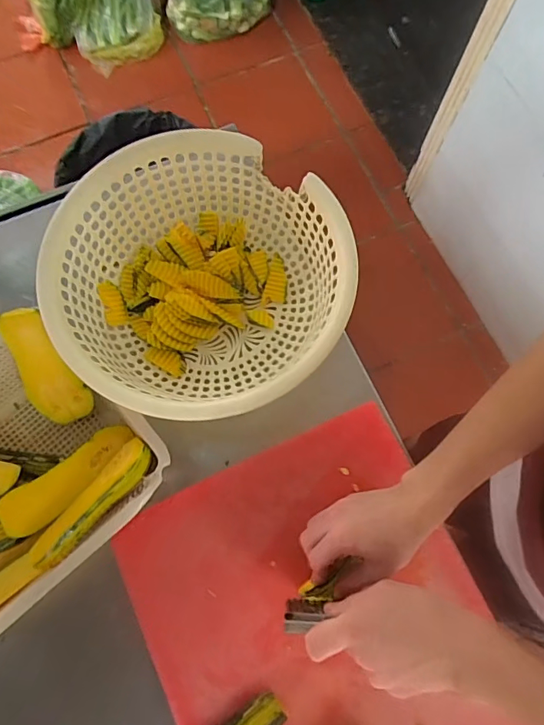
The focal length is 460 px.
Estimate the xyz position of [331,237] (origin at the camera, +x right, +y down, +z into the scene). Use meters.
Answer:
(0.069, -0.145, 0.534)

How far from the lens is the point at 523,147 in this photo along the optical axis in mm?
1117

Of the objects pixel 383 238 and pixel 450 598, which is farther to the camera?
pixel 383 238

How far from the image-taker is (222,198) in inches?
25.22

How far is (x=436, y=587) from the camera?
0.513 m

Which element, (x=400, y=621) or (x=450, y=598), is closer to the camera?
(x=400, y=621)

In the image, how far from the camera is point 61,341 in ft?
1.597

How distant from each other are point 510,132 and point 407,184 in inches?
21.63

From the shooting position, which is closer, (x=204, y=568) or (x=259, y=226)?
(x=204, y=568)

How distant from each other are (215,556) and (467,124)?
1238mm

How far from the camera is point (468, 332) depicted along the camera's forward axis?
1.561 meters

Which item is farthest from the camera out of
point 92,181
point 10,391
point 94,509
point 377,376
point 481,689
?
point 377,376

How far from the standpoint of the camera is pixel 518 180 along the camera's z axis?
1.138m

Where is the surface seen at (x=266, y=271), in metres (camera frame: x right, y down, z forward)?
(-0.008, -0.126, 0.636)

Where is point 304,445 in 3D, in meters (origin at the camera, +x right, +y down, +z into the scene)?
(0.038, 0.100, 0.551)

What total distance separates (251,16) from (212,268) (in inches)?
78.74

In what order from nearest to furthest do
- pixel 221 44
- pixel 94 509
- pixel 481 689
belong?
pixel 481 689 → pixel 94 509 → pixel 221 44

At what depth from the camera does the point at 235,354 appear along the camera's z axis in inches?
24.09

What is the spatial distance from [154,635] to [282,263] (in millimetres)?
481

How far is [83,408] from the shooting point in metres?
0.574

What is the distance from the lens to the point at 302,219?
586 millimetres

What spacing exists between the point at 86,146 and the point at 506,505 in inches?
50.18

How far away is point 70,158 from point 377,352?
42.16 inches
